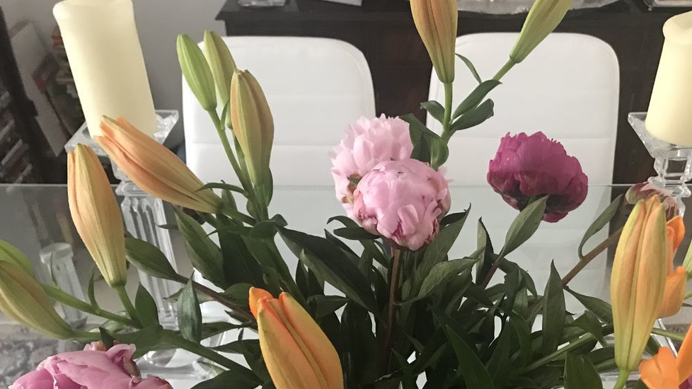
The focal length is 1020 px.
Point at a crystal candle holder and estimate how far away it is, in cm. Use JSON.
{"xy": [678, 158], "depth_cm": 100.3}
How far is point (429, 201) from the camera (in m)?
0.60
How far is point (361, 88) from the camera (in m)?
1.36
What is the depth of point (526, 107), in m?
1.38
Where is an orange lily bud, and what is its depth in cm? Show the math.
Pixel: (639, 280)
Endpoints: (626, 370), (649, 197)
Size in pixels = sqrt((649 - 626)**2 + (370 - 197)**2) = 175 px
Actual size ~ 9.4 cm
Depth = focal length * actual size / size in pixels = 1020 * 9.4 / 175 = 54.8 cm
